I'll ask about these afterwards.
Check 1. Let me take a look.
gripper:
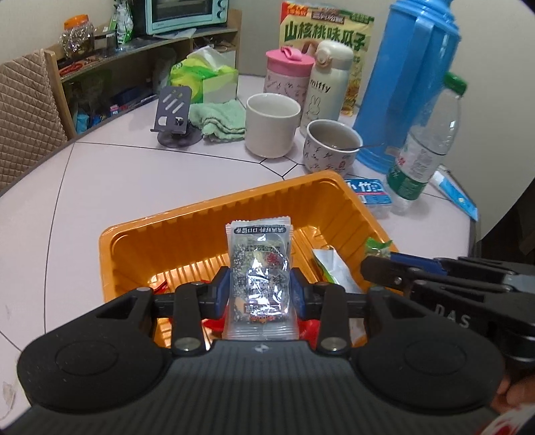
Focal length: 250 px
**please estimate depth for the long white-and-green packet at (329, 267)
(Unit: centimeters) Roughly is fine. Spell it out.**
Twenty-five centimetres

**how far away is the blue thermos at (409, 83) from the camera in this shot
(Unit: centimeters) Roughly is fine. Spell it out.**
Twenty-six centimetres

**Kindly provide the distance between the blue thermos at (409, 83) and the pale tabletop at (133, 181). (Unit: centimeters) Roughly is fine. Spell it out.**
Forty-two centimetres

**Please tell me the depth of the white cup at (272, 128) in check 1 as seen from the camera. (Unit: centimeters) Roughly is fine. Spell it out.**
Thirty-five centimetres

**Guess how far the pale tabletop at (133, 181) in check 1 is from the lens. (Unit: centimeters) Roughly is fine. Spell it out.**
Thirty-four centimetres

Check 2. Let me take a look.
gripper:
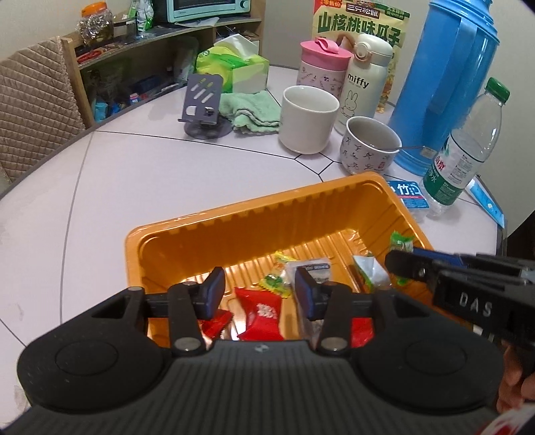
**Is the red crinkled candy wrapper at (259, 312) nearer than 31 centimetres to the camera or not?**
Yes

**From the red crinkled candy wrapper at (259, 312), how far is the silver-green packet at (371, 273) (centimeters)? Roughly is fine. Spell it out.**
Twelve centimetres

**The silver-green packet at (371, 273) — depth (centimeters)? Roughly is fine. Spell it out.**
Twenty-three centimetres

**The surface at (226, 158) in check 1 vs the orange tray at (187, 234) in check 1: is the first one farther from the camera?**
Yes

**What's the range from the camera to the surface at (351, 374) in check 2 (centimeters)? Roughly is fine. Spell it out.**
Five centimetres

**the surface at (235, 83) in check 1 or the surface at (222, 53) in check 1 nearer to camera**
The surface at (235, 83) in check 1

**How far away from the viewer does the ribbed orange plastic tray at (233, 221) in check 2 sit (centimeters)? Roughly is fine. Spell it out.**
Twenty-two centimetres

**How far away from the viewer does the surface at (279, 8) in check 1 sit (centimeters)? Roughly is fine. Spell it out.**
Eighty-five centimetres

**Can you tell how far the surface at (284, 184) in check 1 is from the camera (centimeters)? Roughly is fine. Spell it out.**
Twenty-seven centimetres

